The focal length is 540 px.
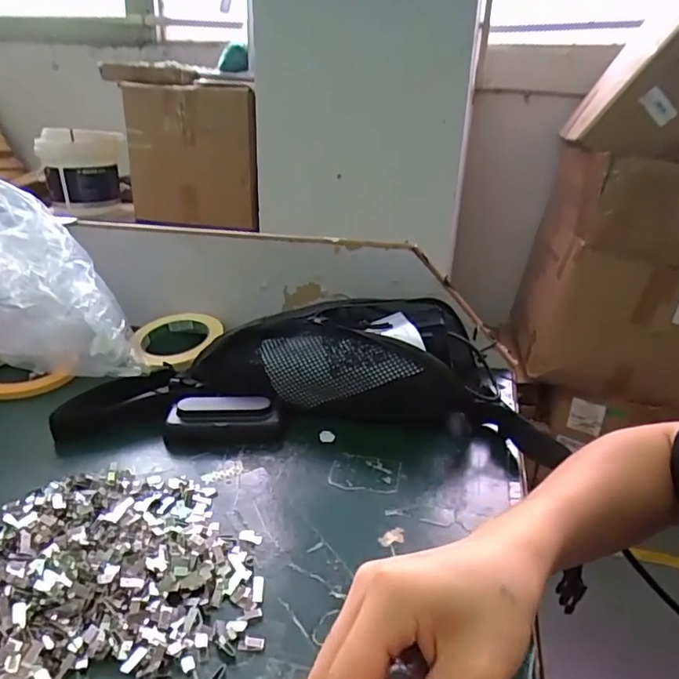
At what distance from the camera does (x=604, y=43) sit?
197.5 centimetres

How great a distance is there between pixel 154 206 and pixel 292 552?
1441mm

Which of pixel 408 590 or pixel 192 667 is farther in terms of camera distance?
pixel 192 667

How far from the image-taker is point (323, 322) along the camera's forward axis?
511mm

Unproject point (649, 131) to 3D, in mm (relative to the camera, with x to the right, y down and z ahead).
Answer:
(709, -476, 1231)

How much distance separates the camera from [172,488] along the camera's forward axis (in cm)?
41.3

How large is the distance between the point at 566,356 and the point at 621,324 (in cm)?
14.3

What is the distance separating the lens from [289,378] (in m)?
0.500

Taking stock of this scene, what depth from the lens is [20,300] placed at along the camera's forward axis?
0.505m

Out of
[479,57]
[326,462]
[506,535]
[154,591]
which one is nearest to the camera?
[506,535]

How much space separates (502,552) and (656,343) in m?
1.256

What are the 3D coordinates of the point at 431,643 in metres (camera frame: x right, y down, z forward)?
(0.037, 0.122, 0.216)

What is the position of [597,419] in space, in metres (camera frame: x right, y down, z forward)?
(0.684, 0.213, 1.430)

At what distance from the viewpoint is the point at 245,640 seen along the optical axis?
11.80 inches

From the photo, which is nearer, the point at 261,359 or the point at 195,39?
the point at 261,359

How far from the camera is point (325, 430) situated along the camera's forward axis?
19.45 inches

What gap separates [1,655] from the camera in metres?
0.279

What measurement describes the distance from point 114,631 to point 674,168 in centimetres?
140.6

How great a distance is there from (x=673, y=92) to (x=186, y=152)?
3.879 ft

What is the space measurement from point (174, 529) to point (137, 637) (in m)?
0.080

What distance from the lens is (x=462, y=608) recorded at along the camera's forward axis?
0.215 meters

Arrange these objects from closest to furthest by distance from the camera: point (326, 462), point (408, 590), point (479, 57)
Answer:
point (408, 590) → point (326, 462) → point (479, 57)

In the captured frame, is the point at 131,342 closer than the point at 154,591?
No
